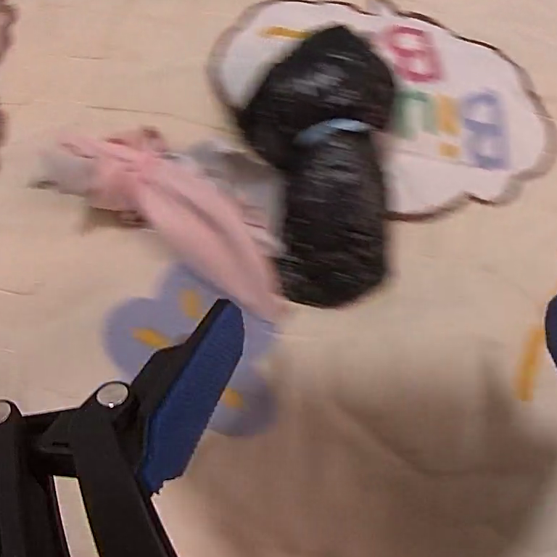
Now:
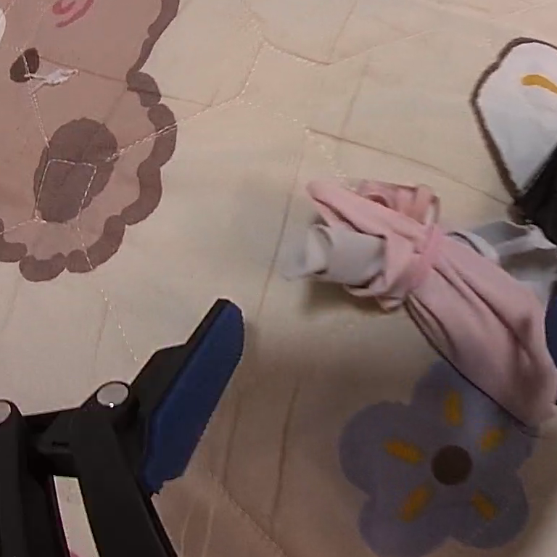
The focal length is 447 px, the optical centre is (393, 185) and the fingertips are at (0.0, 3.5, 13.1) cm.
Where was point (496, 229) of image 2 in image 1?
[204, 150]
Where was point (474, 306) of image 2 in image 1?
[176, 206]
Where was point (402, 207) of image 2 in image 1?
[132, 143]
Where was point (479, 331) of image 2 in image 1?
[182, 226]
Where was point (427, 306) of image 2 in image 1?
[148, 213]
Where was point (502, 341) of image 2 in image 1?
[204, 233]
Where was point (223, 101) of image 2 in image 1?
[36, 99]
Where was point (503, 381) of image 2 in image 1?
[217, 272]
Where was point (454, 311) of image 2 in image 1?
[162, 212]
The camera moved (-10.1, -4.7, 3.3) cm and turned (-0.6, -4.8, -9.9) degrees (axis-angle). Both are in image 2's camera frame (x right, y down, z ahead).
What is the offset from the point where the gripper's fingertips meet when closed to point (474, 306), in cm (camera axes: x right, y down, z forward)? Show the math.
Match in image 1: (176, 206)
Lens distortion: too large to triangulate
Depth by eye ≈ 14.1 cm
Right of the camera ≈ 2.6 cm
Down from the camera ≈ 4.0 cm
Offset = (right, down, depth) - fingertips = (2.6, 4.0, 14.1) - (0.0, 3.5, 13.1) = (2.6, 0.5, 1.0) cm
Between the fingers? maybe
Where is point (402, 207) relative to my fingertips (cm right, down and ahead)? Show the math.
Match in image 1: (132, 143)
Lens distortion: too large to triangulate
Depth by eye ≈ 14.9 cm
Right of the camera = (x - centre x) × depth / focal length = (402 - 393) × 14.9 / 447 = 0.3 cm
Down from the camera = (y - centre y) × depth / focal length = (207 - 185) × 14.9 / 447 = 0.7 cm
Offset = (right, down, depth) - fingertips = (0.3, 0.7, 14.9) - (0.0, 3.5, 13.1) = (0.3, -2.8, 1.8) cm
Between the fingers? no
